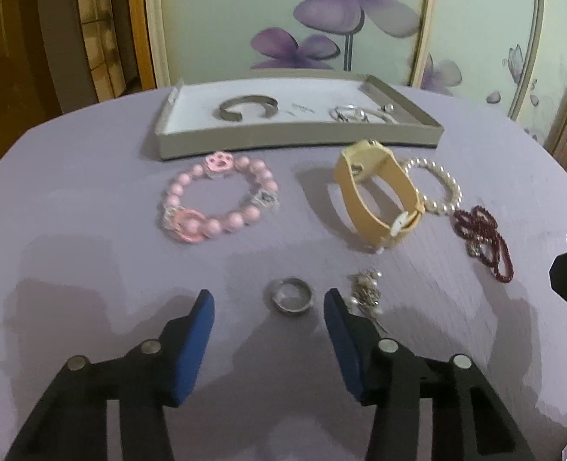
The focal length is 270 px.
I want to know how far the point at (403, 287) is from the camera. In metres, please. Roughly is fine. 0.14 metres
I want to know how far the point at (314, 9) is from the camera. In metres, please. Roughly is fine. 0.54 metres
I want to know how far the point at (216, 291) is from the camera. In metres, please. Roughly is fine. 0.14 metres
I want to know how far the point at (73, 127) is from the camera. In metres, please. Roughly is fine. 0.28 metres
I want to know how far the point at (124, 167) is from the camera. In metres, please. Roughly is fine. 0.21 metres
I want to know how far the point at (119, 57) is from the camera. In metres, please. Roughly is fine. 2.23 metres
